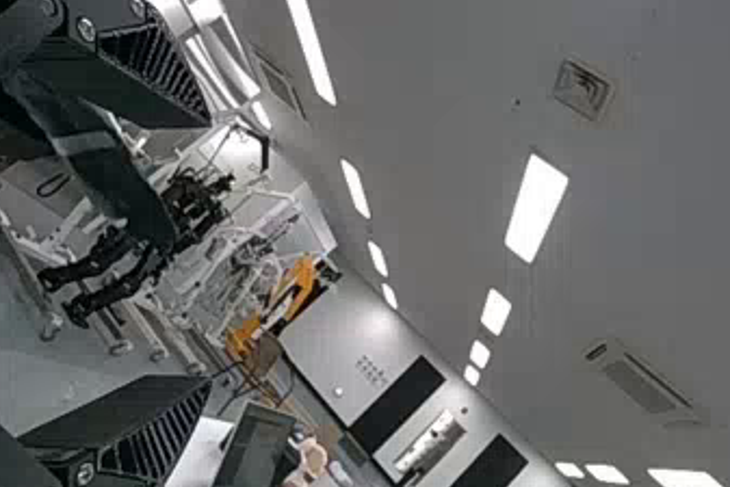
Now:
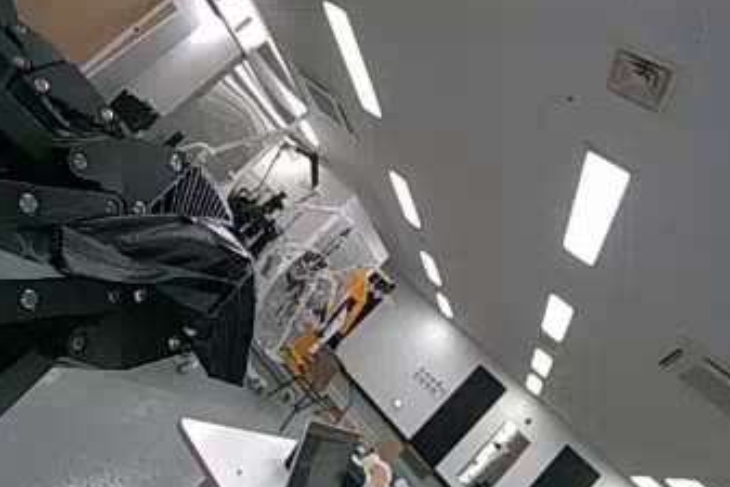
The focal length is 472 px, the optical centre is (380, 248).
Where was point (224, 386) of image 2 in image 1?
[160, 369]
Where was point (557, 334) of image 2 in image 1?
[495, 328]
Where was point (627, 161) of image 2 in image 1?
[566, 165]
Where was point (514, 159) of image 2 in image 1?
[463, 156]
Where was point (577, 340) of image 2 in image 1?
[513, 334]
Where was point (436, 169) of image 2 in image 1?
[388, 161]
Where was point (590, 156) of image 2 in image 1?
[533, 159]
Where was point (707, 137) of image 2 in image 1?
[637, 149]
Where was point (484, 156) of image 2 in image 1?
[434, 152]
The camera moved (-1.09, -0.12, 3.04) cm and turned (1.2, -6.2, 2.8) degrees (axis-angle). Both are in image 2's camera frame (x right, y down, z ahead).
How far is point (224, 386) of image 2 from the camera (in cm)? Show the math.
Match in image 1: (160, 369)
Lens distortion: small
Without the rotation = (160, 369) rotated by (-1.2, 6.2, -2.8) degrees = (224, 383)
Disparity in y = 383 - 386 = -3 px, too small to triangulate
Depth by eye ≈ 375.7 cm
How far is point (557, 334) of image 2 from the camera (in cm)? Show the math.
Match in image 1: (495, 328)
Lens distortion: small
Without the rotation = (495, 328) rotated by (-1.2, 6.2, -2.8) degrees = (556, 334)
Disparity in x = 556 - 557 = -1 px, too small to triangulate
Depth by eye ≈ 529.9 cm
